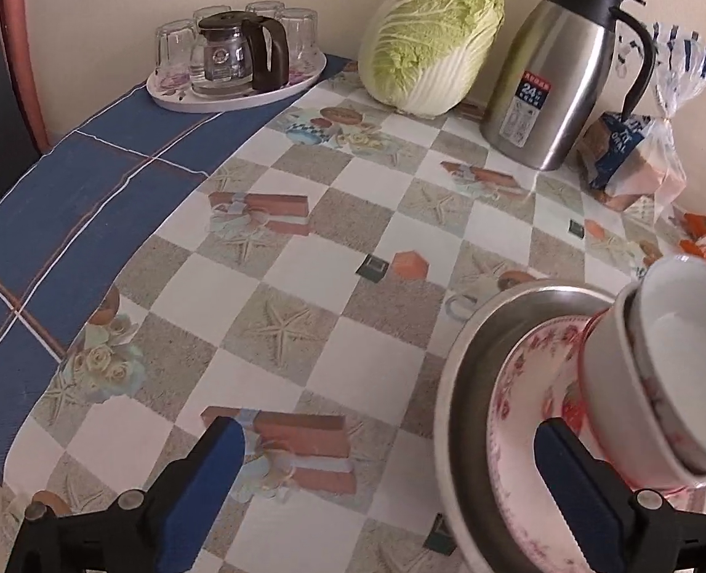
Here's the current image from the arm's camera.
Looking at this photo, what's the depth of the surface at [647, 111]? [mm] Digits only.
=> 320
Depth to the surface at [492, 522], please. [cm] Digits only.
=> 14.2
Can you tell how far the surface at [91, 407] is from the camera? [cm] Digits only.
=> 20.6
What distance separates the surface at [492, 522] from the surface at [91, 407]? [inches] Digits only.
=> 10.2
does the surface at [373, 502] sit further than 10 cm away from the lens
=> yep
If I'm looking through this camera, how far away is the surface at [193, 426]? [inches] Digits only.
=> 8.3
